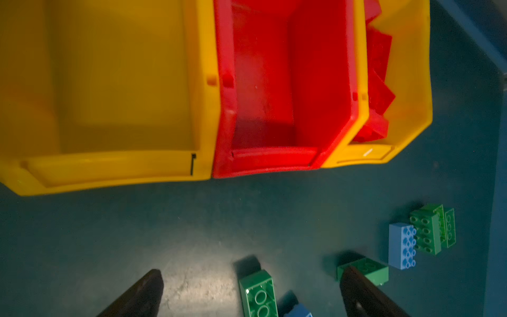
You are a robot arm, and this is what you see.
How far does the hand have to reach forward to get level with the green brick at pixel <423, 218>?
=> 164 mm.
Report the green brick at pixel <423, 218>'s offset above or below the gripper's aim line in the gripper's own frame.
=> Down 117 mm.
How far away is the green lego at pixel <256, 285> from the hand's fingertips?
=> 107 mm.
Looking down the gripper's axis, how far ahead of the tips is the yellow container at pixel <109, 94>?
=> 99 mm.
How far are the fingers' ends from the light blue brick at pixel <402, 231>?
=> 304 mm.
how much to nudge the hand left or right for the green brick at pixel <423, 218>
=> Right 291 mm.
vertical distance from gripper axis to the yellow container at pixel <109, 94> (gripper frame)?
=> Up 72 mm.
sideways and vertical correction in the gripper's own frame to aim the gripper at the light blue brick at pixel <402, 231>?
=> Right 240 mm / down 122 mm.
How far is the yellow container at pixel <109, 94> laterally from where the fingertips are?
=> Left 117 mm.
